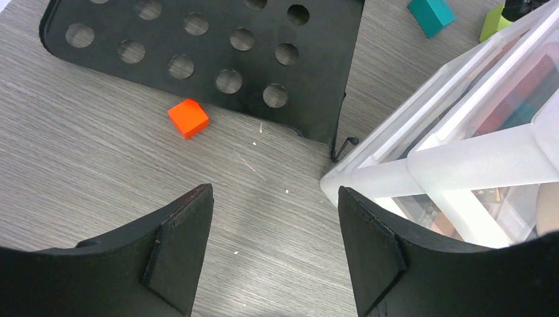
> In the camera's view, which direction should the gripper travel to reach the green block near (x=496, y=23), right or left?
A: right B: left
A
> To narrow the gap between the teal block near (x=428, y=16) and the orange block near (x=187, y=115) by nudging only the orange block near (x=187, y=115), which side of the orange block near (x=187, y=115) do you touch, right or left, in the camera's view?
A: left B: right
A
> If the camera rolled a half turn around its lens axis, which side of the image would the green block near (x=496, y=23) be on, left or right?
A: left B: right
A
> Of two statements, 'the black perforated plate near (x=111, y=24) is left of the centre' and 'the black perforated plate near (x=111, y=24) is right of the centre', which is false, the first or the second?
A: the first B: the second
B
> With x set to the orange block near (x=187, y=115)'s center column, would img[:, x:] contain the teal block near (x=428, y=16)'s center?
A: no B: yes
B
